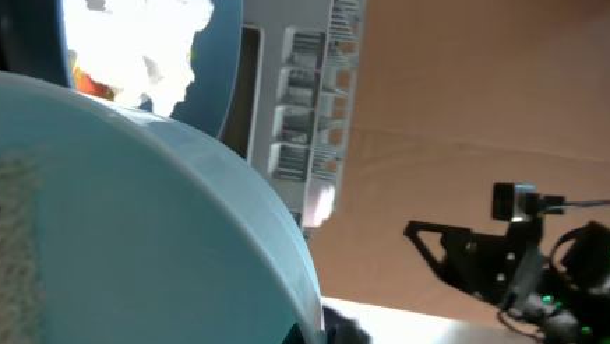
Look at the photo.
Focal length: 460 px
dish (x, y)	column 147, row 255
